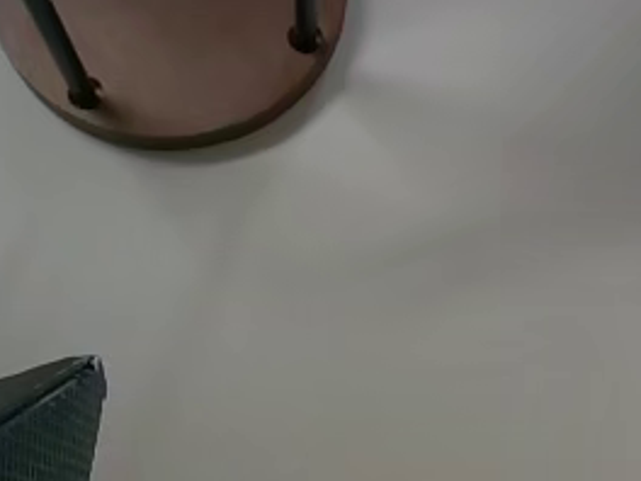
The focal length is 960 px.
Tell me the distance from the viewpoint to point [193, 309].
~25.7 cm.
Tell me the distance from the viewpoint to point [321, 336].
~25.8 cm.
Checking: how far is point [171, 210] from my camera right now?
~26.6 cm.
